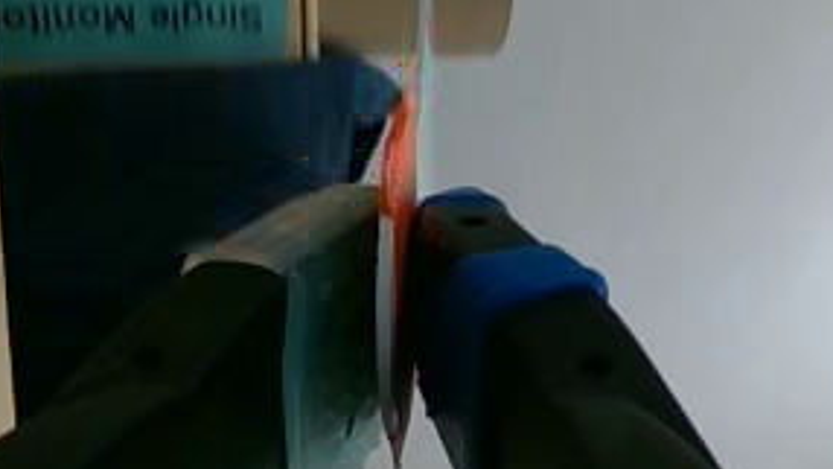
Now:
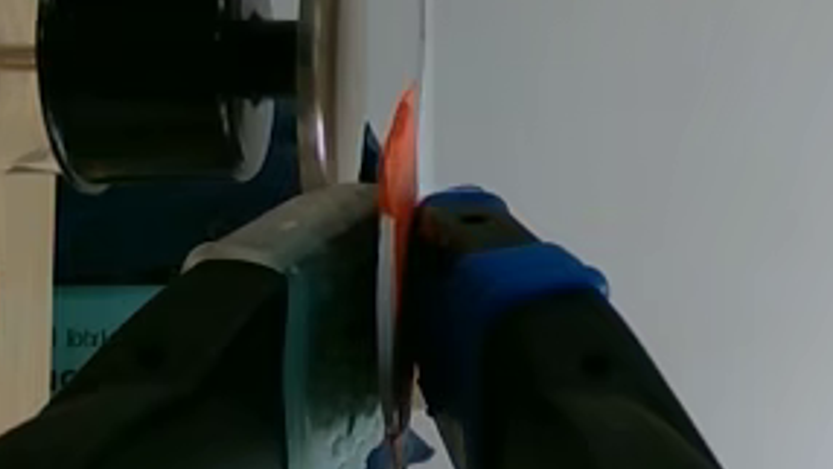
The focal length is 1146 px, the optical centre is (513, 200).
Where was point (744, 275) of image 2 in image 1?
out of view
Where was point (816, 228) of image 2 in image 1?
out of view
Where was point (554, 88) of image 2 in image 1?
out of view
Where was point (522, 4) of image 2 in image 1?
out of view
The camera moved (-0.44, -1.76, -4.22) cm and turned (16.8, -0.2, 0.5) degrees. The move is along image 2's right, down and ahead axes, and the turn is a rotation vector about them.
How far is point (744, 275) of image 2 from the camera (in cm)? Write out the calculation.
Match in image 1: out of view, so can't triangulate
Depth by eye ≈ 115.1 cm
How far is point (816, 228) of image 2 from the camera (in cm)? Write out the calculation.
Match in image 1: out of view, so can't triangulate
Depth by eye ≈ 111.8 cm
